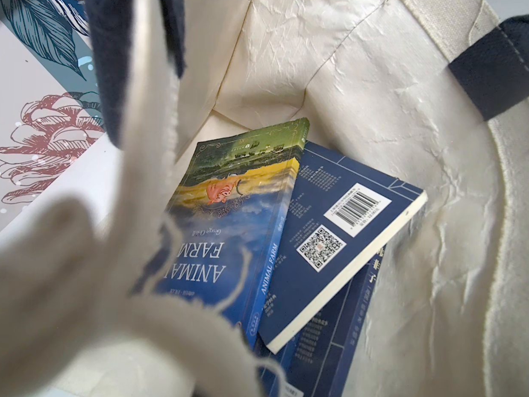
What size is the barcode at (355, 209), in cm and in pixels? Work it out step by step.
True size ≈ 3.4 cm
Edge pixels: (338, 226), (374, 191)
Size in the image = √((374 - 338)² + (226 - 191)²) = 50 px
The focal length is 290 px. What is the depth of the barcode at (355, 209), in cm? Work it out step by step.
Distance = focal length · true size / size in the image = 290 · 3.4 / 50 = 19.7 cm
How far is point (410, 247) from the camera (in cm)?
18.3
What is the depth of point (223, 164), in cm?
30.6
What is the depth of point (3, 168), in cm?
52.5
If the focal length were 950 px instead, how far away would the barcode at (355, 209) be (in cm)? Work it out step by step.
Distance = focal length · true size / size in the image = 950 · 3.4 / 50 = 64.6 cm
